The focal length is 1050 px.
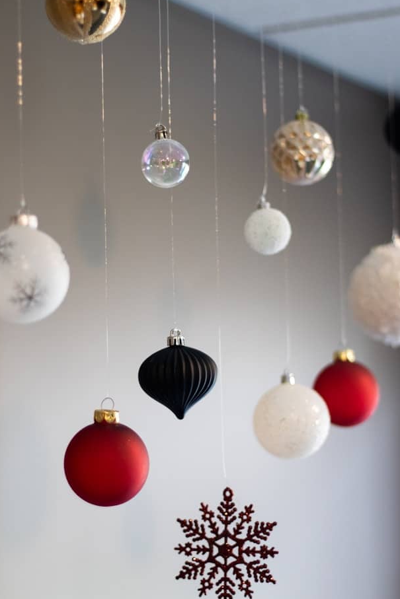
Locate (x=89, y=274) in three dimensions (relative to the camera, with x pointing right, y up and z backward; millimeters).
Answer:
(-280, 64, -2672)

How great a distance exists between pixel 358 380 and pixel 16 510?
892 millimetres

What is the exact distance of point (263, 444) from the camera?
7.61 ft

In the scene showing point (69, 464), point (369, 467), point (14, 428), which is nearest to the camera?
point (69, 464)

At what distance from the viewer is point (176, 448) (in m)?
2.93

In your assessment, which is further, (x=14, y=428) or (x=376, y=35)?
(x=376, y=35)

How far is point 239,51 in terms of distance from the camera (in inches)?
130

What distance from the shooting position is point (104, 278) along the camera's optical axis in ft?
8.93

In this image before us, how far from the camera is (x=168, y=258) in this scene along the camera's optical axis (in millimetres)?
2950

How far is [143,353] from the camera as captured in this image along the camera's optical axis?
2.84m

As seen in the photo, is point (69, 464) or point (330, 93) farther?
point (330, 93)

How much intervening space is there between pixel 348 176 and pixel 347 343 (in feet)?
2.00

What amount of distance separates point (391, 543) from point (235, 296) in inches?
53.1

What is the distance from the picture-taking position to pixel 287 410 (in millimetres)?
2275

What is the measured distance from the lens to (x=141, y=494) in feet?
9.16

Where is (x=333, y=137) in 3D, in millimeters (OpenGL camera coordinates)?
(477, 579, -3789)

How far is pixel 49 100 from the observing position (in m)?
2.57

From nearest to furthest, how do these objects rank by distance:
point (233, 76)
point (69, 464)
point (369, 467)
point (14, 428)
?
point (69, 464) → point (14, 428) → point (233, 76) → point (369, 467)

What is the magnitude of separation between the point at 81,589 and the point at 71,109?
119cm

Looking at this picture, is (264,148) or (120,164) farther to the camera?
(264,148)

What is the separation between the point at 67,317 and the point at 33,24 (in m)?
0.71

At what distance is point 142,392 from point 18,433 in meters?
0.47

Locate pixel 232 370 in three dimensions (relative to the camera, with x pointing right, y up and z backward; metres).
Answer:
(0.10, -0.21, -3.17)
